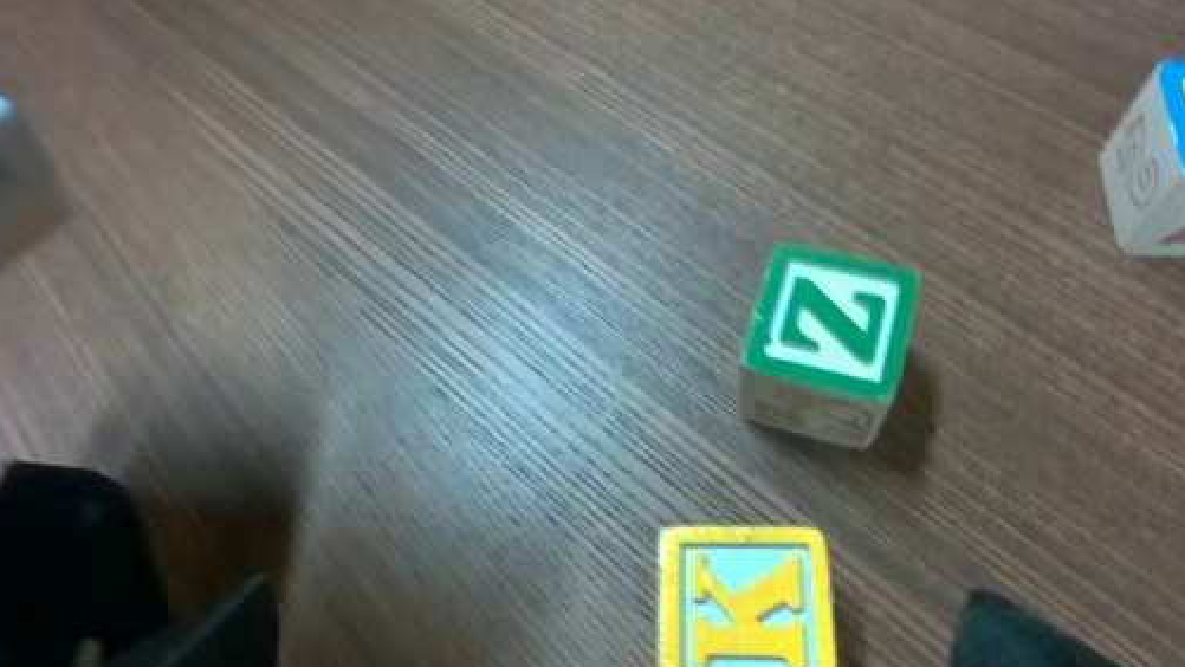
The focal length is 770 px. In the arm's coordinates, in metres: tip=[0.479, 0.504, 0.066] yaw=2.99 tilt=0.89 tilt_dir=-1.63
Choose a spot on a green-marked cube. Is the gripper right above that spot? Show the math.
Green-marked cube: at (829, 332)
Going straight down, the gripper lands at: (644, 655)
Error right in the image ≈ 0.039 m
Error up in the image ≈ 0.063 m
Image right, in the arm's axes = (cos(yaw), sin(yaw)) = (cos(2.99), sin(2.99)) = (-0.989, 0.151)
Image up, in the arm's axes = (-sin(yaw), cos(yaw)) = (-0.151, -0.989)
Move = error right × image right + error up × image up = 0.039 × (-0.989, 0.151) + 0.063 × (-0.151, -0.989) = (-0.048, -0.056) m
New position = tip + move = (0.479, 0.504) + (-0.048, -0.056) = (0.431, 0.448) m
Distance to move = √((-0.048)² + (-0.056)²) = 0.074 m
Lined up (within 0.02 m)? 0.074 ≥ 0.02, so no
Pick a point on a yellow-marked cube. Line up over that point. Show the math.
Yellow-marked cube: at (746, 575)
Going straight down, the gripper lands at: (644, 655)
Error right in the image ≈ 0.019 m
Error up in the image ≈ 0.014 m
Image right, in the arm's axes = (cos(yaw), sin(yaw)) = (cos(2.99), sin(2.99)) = (-0.989, 0.151)
Image up, in the arm's axes = (-sin(yaw), cos(yaw)) = (-0.151, -0.989)
Move = error right × image right + error up × image up = 0.019 × (-0.989, 0.151) + 0.014 × (-0.151, -0.989) = (-0.021, -0.011) m
New position = tip + move = (0.479, 0.504) + (-0.021, -0.011) = (0.458, 0.493) m
Distance to move = √((-0.021)² + (-0.011)²) = 0.024 m
Lined up before the move (within 0.02 m)? 0.024 ≥ 0.02, so no
